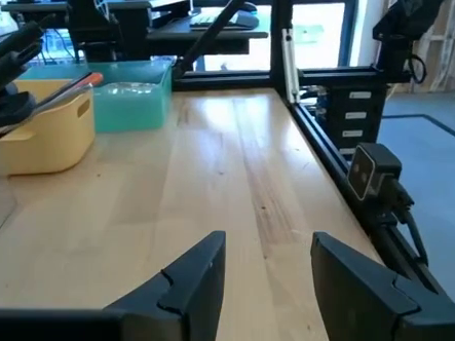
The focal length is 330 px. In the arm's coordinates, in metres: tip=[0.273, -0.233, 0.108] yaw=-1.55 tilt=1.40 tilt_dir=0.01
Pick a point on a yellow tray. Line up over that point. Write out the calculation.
Yellow tray: at (34, 144)
Spot straight below the gripper: below the picture
Offset right in the picture ≈ -0.237 m
Offset up in the picture ≈ 0.263 m
Picture right, in the arm's axes = (cos(yaw), sin(yaw)) = (cos(-1.55), sin(-1.55)) = (0.021, -1.000)
Picture up, in the arm's axes = (-sin(yaw), cos(yaw)) = (1.000, 0.021)
Move = offset right · picture right + offset up · picture up = -0.237 · (0.021, -1.000) + 0.263 · (1.000, 0.021) = (0.258, 0.243) m
Goal = tip + move = (0.273, -0.233) + (0.258, 0.243) = (0.531, 0.010) m
Distance to move = √(0.258² + 0.243²) = 0.354 m
Lined up before moving (within 0.02 m)? 0.354 ≥ 0.02, so no
